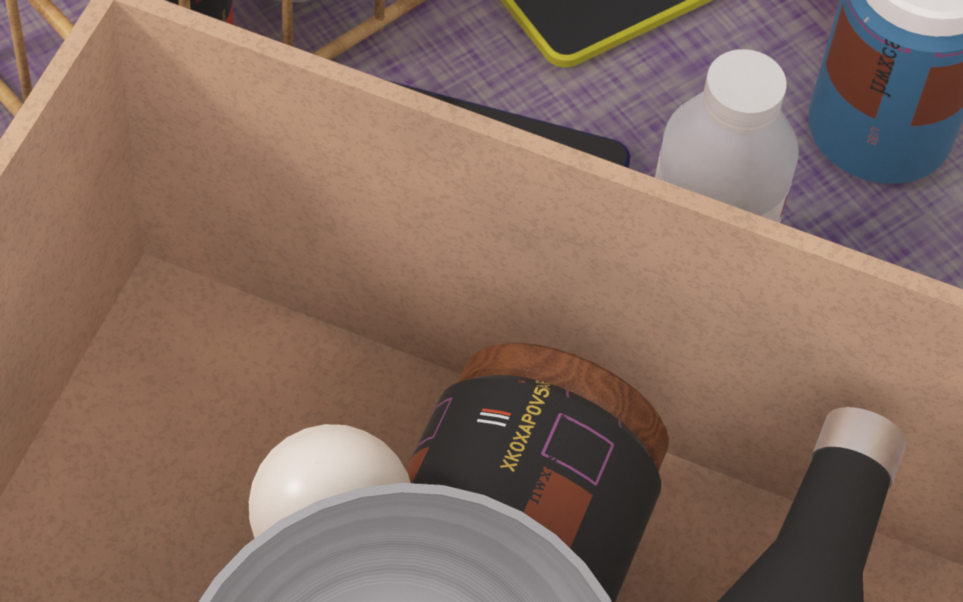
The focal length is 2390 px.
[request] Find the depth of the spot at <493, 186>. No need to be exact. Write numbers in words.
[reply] eighty-six centimetres
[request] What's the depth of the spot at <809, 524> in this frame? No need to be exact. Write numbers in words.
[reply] eighty-two centimetres
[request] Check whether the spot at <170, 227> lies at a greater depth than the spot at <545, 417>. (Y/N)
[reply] Y
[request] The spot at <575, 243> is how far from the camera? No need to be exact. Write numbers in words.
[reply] eighty-seven centimetres
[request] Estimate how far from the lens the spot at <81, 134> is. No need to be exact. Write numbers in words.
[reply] eighty-eight centimetres
